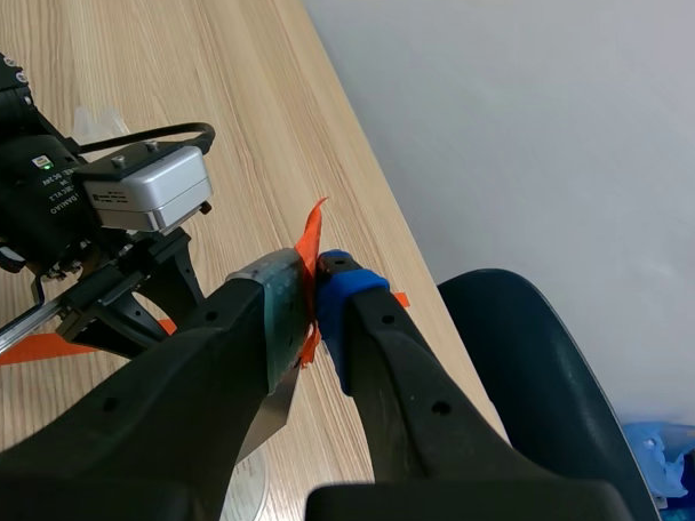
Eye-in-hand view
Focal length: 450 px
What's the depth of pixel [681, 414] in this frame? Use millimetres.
I'd estimate 1660 millimetres.
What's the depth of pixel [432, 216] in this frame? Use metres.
Roughly 1.159 metres.
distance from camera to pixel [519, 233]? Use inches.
The depth is 45.0 inches.
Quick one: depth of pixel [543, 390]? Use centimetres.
56.5 centimetres.
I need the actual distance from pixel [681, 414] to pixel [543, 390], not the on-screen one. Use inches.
About 61.3 inches apart.
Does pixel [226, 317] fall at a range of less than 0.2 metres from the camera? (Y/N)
Y
